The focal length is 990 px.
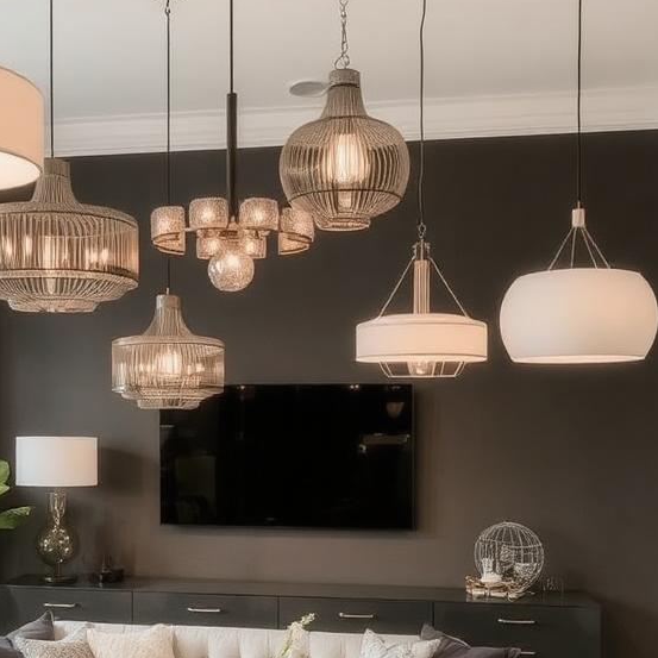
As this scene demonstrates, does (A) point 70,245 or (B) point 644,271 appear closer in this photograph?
(A) point 70,245

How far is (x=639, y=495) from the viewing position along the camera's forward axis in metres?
5.47

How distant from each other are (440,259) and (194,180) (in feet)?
4.87

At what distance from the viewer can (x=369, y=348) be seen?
9.44 feet

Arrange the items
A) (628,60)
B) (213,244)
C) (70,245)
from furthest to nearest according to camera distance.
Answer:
(628,60)
(213,244)
(70,245)

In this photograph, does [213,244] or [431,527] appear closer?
[213,244]

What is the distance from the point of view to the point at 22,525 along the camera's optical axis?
5.72 meters

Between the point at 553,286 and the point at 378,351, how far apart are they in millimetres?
709

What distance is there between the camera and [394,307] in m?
5.68

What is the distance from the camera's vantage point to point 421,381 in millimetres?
5630

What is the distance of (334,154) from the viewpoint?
2529 millimetres

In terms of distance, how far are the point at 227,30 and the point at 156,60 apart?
0.51m

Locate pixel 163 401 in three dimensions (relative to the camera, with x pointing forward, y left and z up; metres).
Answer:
(3.33, 0.57, -0.25)

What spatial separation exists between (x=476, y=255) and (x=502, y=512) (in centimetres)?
142

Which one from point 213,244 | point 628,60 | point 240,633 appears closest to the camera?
point 213,244

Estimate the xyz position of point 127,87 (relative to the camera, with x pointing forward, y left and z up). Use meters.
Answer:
(5.23, 1.06, 1.25)

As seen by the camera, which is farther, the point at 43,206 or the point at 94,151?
the point at 94,151

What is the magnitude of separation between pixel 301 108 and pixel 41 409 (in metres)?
2.30

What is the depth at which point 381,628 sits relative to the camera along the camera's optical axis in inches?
199

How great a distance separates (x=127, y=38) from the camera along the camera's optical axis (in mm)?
4553

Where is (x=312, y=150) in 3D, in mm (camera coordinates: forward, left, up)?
(2537, 46, 442)

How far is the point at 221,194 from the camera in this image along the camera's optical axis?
5.73 m

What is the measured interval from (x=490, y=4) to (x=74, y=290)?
2.68 m
